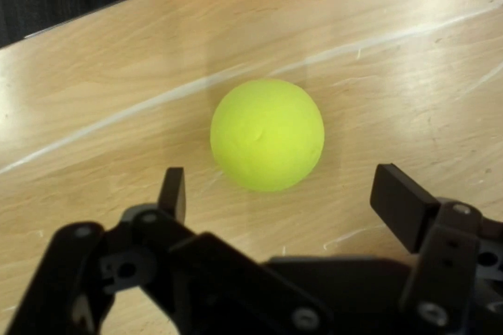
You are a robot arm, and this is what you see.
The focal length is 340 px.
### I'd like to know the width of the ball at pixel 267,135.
about 5.8 cm

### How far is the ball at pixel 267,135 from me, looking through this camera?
about 16.3 cm

